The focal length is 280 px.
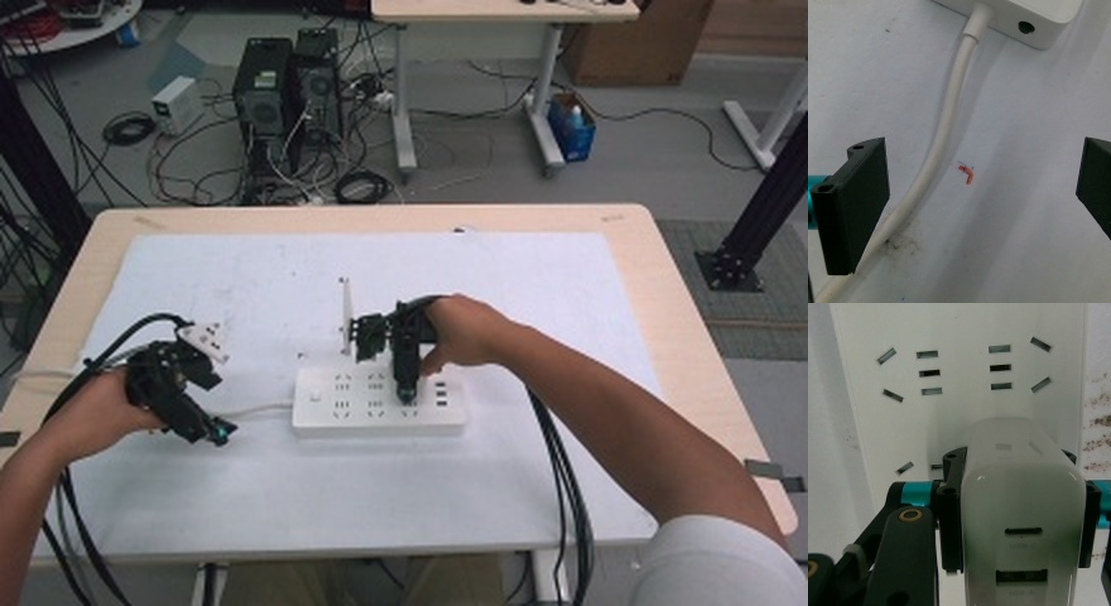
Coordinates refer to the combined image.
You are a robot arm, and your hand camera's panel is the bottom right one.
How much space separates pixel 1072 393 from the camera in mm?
97

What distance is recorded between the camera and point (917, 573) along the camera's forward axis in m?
0.05

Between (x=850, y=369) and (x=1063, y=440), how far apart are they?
8.2 centimetres

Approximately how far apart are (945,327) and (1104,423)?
87 mm

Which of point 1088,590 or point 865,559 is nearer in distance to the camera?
point 865,559

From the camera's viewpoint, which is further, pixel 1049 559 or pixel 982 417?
pixel 982 417

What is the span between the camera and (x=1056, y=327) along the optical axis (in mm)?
90

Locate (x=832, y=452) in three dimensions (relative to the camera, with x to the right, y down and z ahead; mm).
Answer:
(-63, -1, 141)

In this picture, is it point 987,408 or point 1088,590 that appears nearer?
point 987,408

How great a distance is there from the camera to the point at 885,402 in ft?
0.34

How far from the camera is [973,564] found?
0.235 ft

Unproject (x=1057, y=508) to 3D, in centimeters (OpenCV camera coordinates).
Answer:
(2.4, 1.3, 6.5)

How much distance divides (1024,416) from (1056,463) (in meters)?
0.04

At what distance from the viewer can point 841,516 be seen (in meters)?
0.15

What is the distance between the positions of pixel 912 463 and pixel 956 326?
53 millimetres

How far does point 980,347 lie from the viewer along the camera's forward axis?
9.4 centimetres

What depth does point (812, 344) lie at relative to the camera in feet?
0.41

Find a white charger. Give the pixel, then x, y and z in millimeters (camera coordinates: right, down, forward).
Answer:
(1020, 516), at (15, 15, 66)
